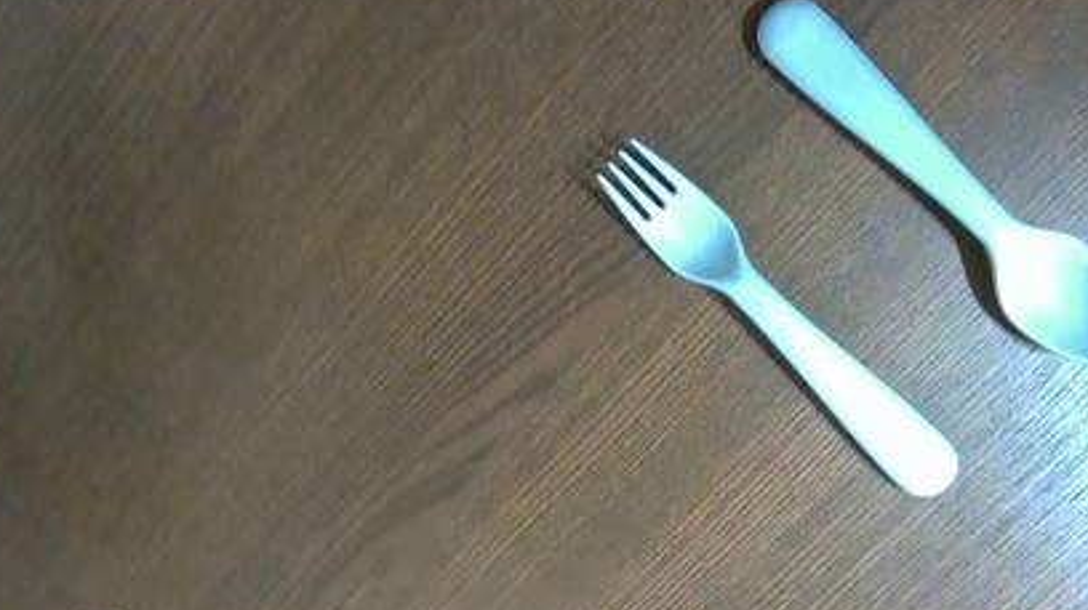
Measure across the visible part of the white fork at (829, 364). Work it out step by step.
Actual size ≈ 15.9 cm
Endpoints: (613, 161), (951, 479)
Size in pixels = √((951 - 613)² + (479 - 161)²) = 464 px
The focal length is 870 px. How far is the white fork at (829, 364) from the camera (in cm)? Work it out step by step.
Distance from the camera = focal length · actual size / size in pixels = 870 · 15.9 / 464 = 29.8 cm
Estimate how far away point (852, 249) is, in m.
0.293
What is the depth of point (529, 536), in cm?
31.8
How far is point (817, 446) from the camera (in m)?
0.304
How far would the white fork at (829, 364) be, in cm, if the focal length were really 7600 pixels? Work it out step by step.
Distance from the camera = focal length · actual size / size in pixels = 7600 · 15.9 / 464 = 260.4 cm
